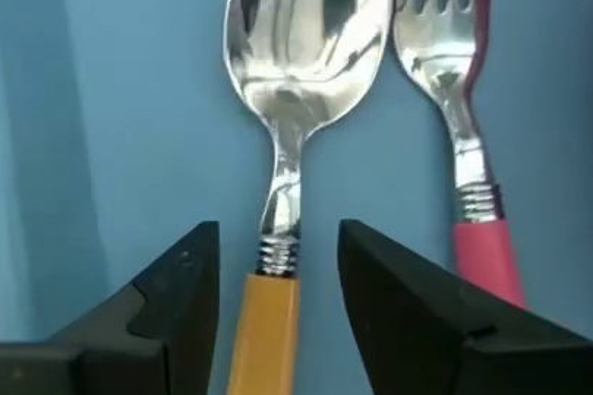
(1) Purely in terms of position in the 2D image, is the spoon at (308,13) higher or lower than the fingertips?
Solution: higher
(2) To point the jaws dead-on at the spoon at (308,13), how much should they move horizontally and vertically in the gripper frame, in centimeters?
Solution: right: 1 cm; up: 5 cm
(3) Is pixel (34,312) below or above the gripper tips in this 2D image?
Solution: below
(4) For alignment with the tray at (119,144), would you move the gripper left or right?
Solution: left
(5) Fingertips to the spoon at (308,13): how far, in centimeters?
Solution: ~6 cm
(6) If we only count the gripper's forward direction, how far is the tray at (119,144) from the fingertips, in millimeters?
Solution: ~20 mm
